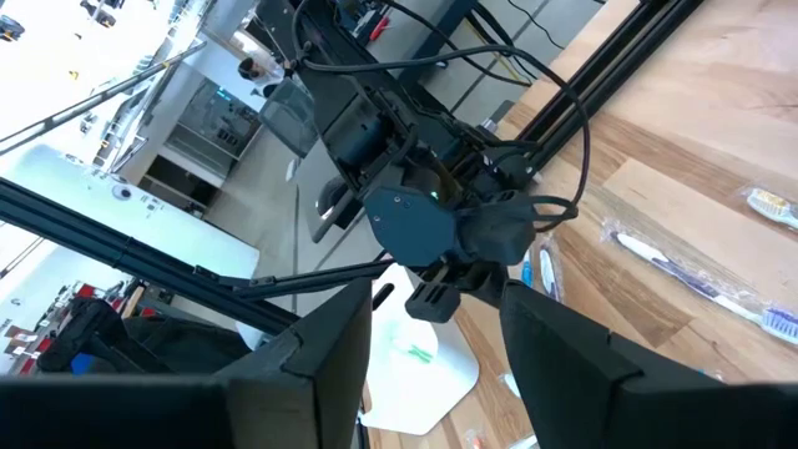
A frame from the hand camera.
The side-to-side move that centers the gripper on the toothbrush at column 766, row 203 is 11.6 inches right.
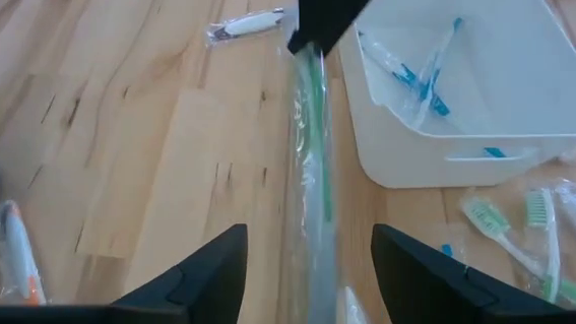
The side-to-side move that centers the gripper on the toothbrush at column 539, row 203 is 7.1 inches right.
